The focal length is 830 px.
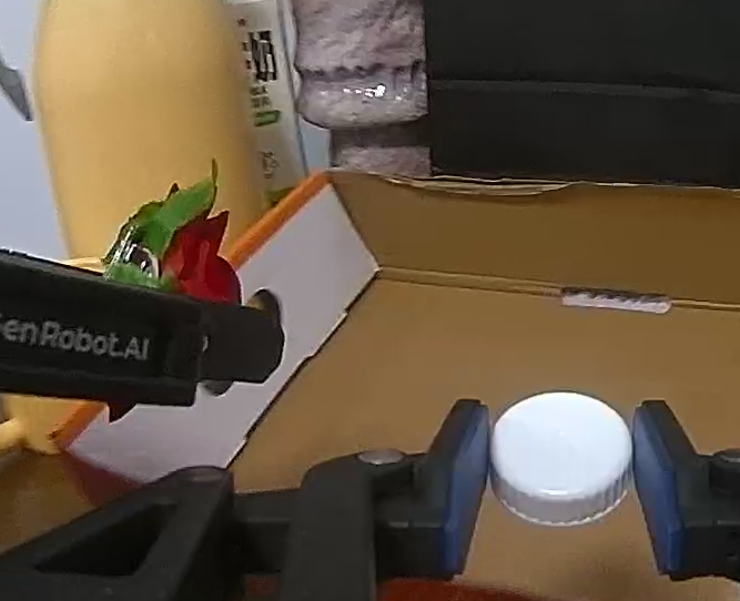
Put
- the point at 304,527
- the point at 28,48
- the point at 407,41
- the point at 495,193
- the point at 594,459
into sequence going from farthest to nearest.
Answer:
1. the point at 28,48
2. the point at 407,41
3. the point at 495,193
4. the point at 594,459
5. the point at 304,527

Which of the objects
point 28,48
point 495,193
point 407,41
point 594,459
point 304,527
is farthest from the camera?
point 28,48

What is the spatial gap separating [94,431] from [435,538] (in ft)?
0.85

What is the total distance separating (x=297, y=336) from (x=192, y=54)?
176mm

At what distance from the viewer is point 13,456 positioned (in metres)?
0.43

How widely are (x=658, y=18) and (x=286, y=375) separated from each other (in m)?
0.30

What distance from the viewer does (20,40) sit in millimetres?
1019

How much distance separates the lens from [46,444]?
1.404 ft

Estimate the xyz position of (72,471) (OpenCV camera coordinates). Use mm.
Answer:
(-122, 69, 314)

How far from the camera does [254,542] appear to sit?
0.316 feet

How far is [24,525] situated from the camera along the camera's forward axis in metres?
0.38

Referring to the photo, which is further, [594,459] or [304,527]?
[594,459]

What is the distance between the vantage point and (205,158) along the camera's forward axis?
48.8 cm

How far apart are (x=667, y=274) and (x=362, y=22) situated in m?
0.30

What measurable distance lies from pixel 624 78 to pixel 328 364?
252 millimetres

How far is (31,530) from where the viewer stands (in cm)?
37.3

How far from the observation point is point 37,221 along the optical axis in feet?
3.78

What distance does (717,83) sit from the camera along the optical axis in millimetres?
448

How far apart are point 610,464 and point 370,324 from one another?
33.5 cm

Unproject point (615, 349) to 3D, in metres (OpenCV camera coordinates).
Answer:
(0.117, 0.025, 0.386)

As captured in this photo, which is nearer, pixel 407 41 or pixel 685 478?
pixel 685 478

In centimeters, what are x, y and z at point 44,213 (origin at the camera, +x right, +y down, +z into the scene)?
(-47.7, -11.3, 113.3)

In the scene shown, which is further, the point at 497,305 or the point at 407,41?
the point at 407,41
